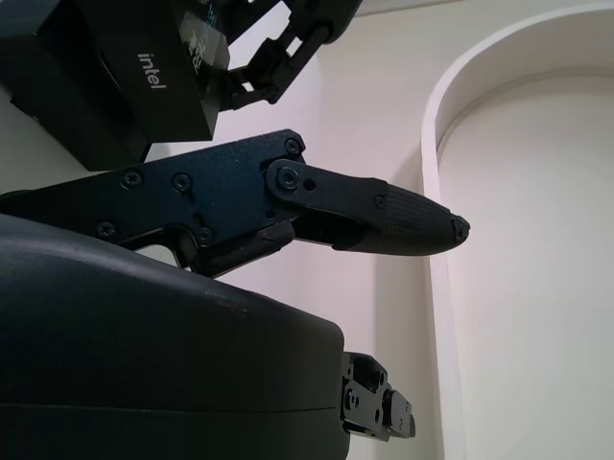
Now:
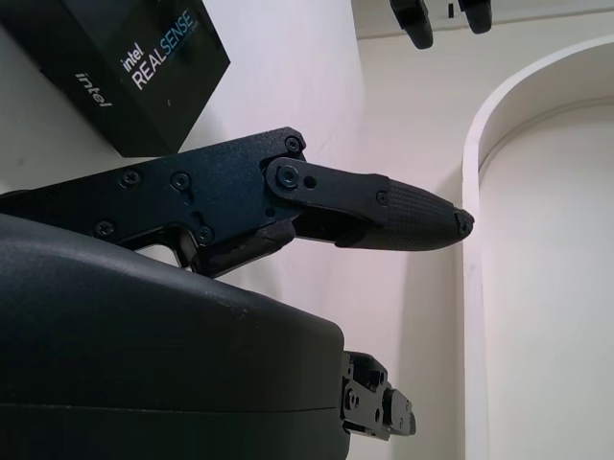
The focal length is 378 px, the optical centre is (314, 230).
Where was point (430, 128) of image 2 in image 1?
[388, 111]
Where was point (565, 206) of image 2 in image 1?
[517, 178]
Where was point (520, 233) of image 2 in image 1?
[478, 206]
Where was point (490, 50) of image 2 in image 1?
[439, 30]
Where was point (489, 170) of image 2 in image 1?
[446, 150]
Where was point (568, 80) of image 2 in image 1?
[512, 58]
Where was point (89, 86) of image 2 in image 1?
moved
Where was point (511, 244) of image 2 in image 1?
[471, 218]
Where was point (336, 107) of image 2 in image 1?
[295, 97]
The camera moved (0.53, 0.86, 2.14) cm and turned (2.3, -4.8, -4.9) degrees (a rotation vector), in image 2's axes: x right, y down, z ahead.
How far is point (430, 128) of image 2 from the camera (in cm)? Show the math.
In image 1: (388, 111)
Lens distortion: small
With the camera's turn undone = (388, 111) rotated by (-2.3, 4.8, 4.9) degrees = (430, 133)
Shift in y = 133 - 128 = 5 px, too small to triangulate
Depth ≈ 112.2 cm
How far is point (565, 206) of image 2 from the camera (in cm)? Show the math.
In image 1: (517, 178)
Lens distortion: small
With the camera's turn undone = (517, 178) rotated by (-2.3, 4.8, 4.9) degrees = (562, 211)
Shift in y = 211 - 206 = 5 px, too small to triangulate
Depth ≈ 86.7 cm
